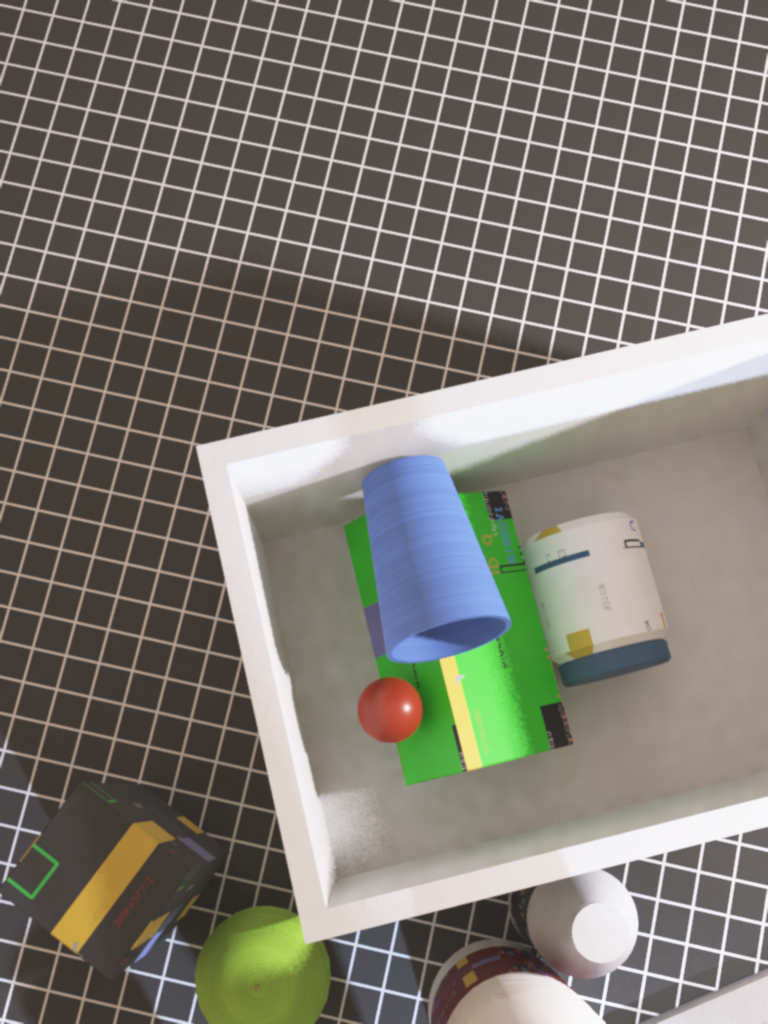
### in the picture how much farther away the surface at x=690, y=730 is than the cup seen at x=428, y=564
About 153 millimetres.

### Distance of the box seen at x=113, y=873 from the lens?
About 666 millimetres.

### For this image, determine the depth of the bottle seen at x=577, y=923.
About 667 millimetres.

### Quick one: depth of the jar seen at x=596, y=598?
About 803 millimetres.

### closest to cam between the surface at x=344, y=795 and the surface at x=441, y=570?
The surface at x=441, y=570.

